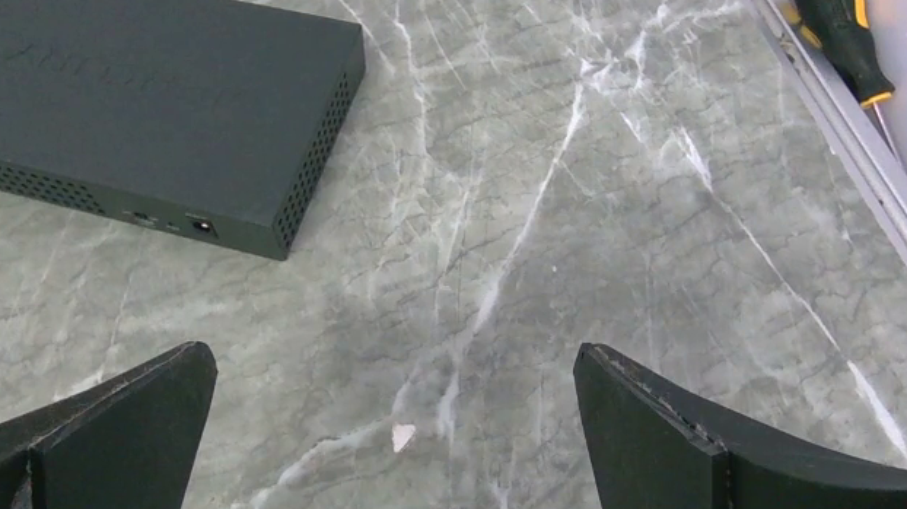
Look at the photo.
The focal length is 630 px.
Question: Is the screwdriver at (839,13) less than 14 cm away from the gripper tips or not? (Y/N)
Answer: N

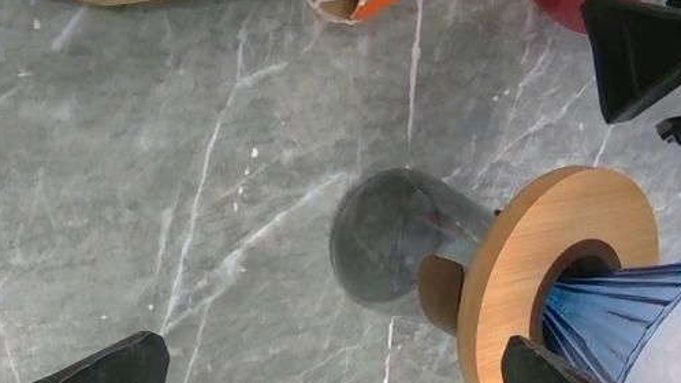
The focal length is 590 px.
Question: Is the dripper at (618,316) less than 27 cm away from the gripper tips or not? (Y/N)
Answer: Y

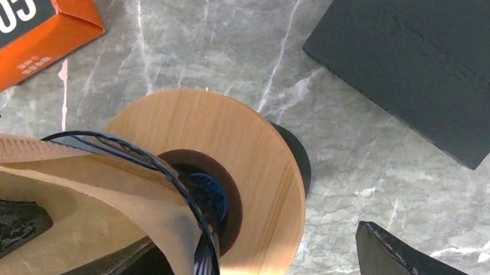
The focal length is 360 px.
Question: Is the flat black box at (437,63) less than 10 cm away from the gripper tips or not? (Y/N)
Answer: N

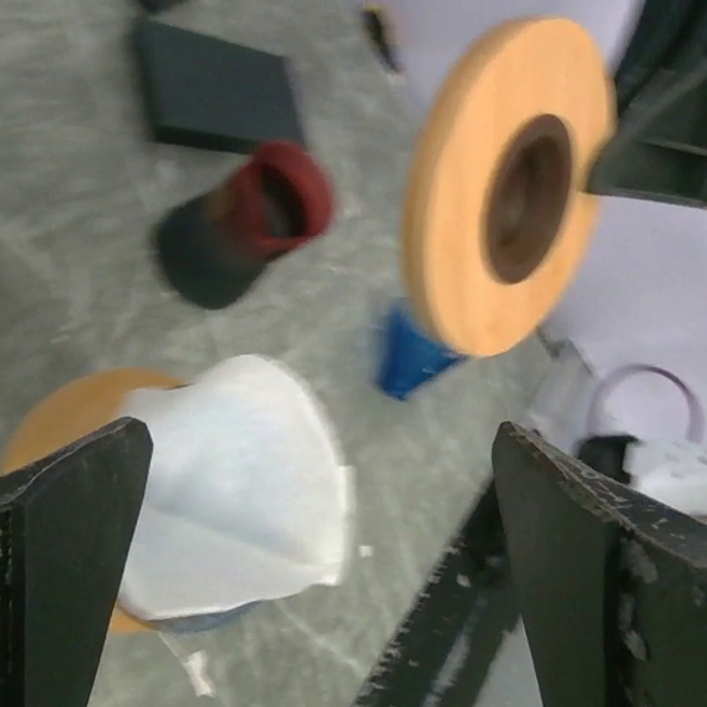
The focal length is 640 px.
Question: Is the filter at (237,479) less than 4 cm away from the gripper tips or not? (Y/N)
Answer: N

